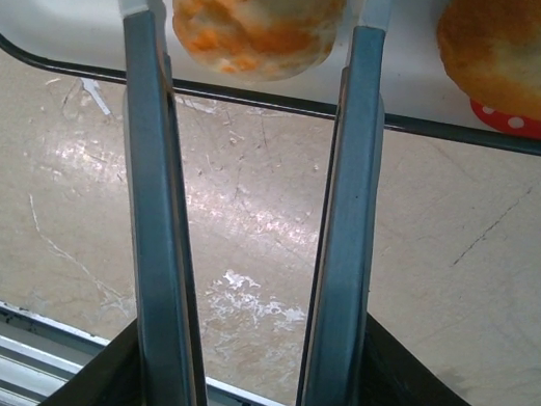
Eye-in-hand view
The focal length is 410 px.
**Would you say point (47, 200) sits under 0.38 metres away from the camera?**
Yep.

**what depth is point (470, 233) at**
About 0.206 metres.

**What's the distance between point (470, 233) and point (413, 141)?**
About 0.056 metres.

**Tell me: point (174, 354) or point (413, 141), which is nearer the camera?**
Point (174, 354).

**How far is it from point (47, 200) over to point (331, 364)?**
About 0.197 metres.

